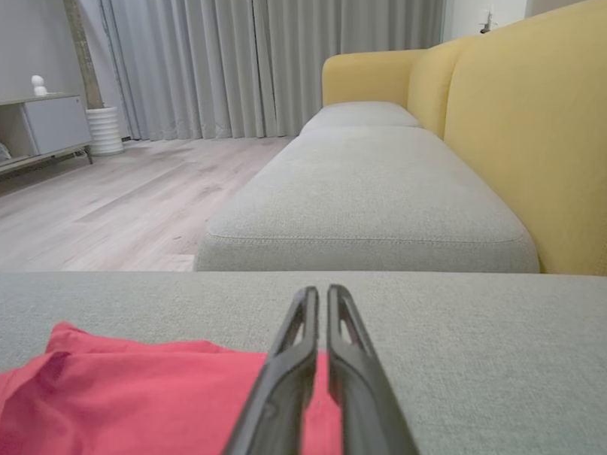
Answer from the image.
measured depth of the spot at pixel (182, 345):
0.23 meters
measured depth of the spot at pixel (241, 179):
2.24 meters
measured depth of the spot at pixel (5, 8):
2.53 meters
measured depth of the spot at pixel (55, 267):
1.28 meters
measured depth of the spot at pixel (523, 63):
0.74 meters
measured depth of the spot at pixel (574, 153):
0.52 meters
